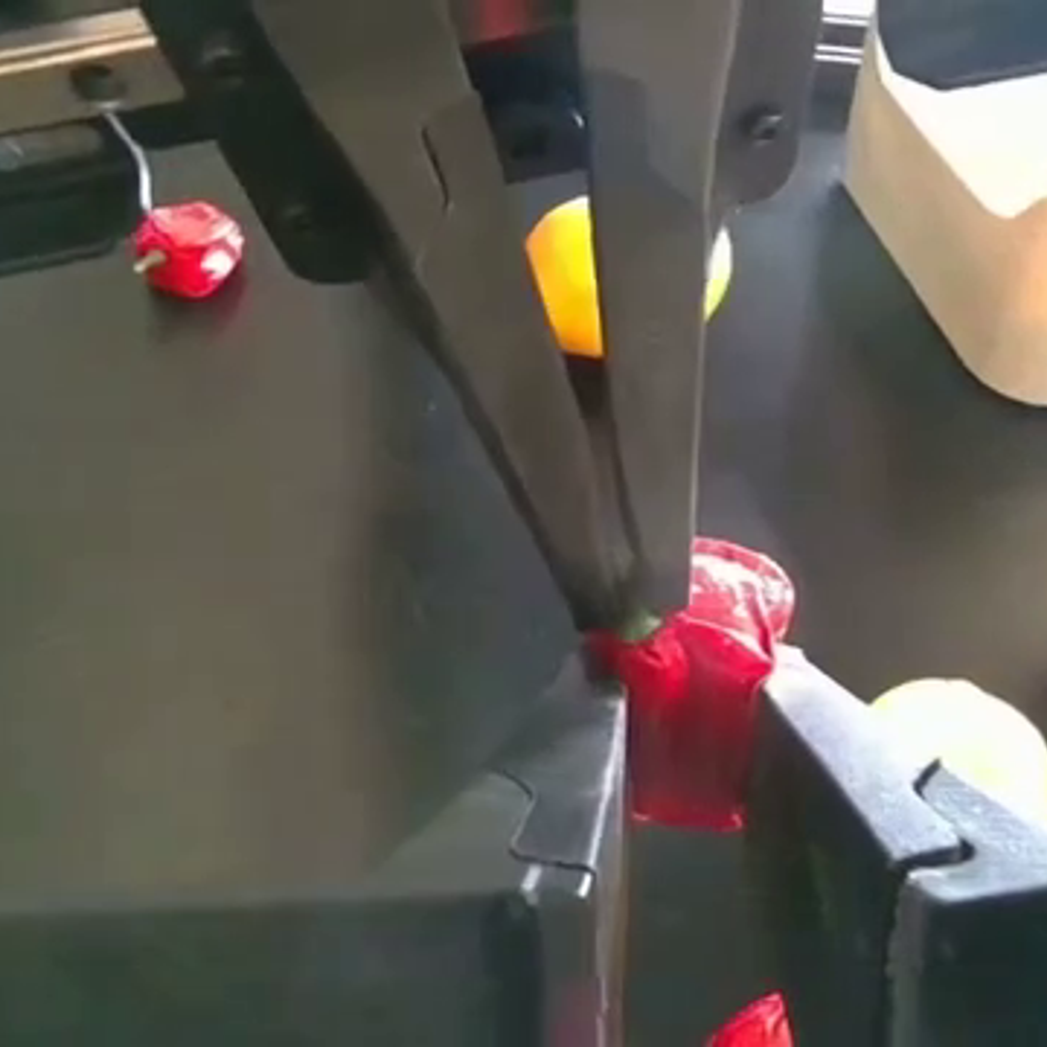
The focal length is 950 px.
To make 'the small red pepper seen at (184, 242) is ___ the camera than the yellow lemon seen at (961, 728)' false, which would you put in the blank, closer to or farther from?
closer to
If a sonar at the camera pinged, whose echo would come back first, the yellow lemon or the small red pepper seen at (184, 242)?
the yellow lemon
Zoomed in at the bottom of this image and scrolling up, which of the small red pepper seen at (184, 242) or the yellow lemon comes into view first?
the yellow lemon
Swinging the camera to the left, is the small red pepper seen at (184, 242) lost from view earlier or later than the middle of the current shot?
later
If your gaze crosses the photo side to side and lands on the small red pepper seen at (184, 242) later than the yellow lemon, which edge is it heading toward, left or right?
left
